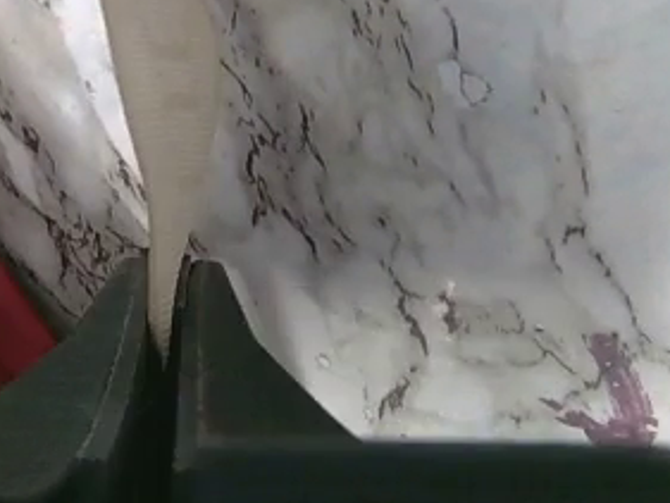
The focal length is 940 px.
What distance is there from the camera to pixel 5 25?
5.87 inches

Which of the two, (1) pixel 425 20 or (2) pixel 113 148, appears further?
(2) pixel 113 148

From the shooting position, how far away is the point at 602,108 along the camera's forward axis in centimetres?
12.3

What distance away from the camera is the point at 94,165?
0.518ft

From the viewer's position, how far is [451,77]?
12.7cm

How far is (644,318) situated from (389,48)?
52 millimetres

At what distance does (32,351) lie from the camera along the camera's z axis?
169 millimetres

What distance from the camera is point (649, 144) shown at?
0.124 m

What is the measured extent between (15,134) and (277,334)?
58mm

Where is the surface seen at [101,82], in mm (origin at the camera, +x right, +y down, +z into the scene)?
(-38, -28, 148)

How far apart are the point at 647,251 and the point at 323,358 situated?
0.056 m

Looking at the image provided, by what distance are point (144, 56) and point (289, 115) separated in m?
0.023

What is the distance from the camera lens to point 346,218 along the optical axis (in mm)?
145

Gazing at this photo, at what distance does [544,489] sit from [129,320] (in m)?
0.081

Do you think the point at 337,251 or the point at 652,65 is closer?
the point at 652,65

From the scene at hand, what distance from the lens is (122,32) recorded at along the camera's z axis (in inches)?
5.17

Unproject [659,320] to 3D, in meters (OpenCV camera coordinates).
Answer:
(0.044, 0.009, 0.136)

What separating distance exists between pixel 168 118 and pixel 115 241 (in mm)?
39

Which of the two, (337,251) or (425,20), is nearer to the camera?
(425,20)

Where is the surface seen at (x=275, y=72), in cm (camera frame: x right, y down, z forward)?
(-0.9, -2.6, 13.6)

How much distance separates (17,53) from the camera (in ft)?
0.495
